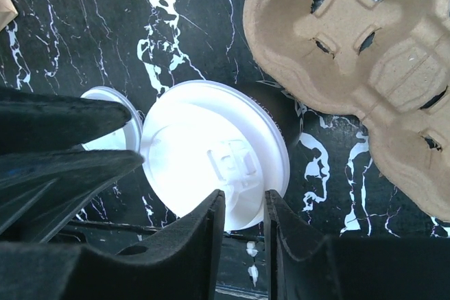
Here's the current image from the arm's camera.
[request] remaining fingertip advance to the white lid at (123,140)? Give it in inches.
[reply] The white lid at (123,140): 5 inches.
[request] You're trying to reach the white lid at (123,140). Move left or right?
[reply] Left, that's it.
